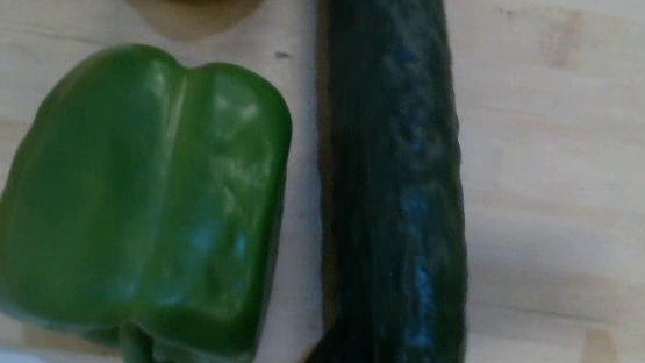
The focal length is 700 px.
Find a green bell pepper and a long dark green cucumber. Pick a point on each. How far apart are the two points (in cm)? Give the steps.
Green bell pepper: at (143, 199), depth: about 17.3 cm
Long dark green cucumber: at (399, 212), depth: about 17.9 cm
Offset in the image plane: about 6.3 cm
Depth offset = 17.9 - 17.3 = 0.6 cm
Distance = sqrt(offset in the image plane^2 + depth offset^2) = sqrt(6.3^2 + 0.6^2) = 6.3 cm
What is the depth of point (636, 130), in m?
0.248
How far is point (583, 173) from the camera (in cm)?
24.4
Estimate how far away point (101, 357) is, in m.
0.227
